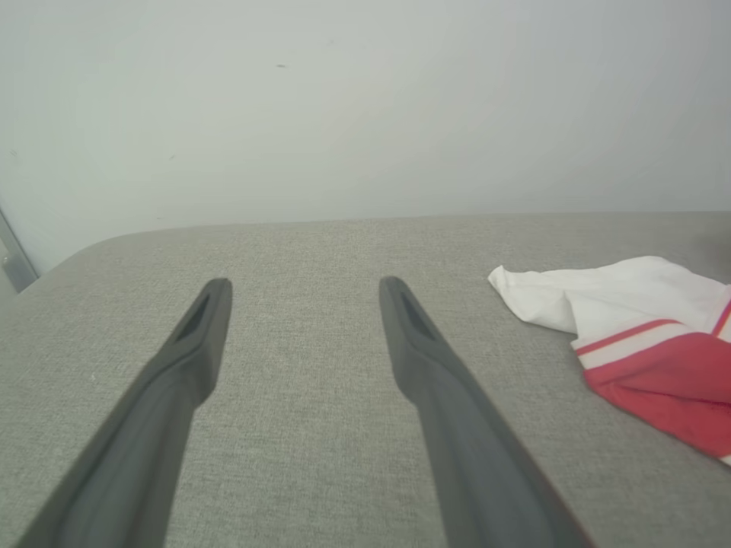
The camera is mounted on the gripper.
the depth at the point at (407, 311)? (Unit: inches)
Roughly 3.7 inches.
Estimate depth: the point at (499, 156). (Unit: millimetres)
Roughly 584 millimetres.
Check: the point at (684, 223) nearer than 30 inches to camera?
Yes.
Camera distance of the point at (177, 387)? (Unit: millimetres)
Roughly 69 millimetres.
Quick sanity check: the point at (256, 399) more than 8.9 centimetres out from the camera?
Yes.
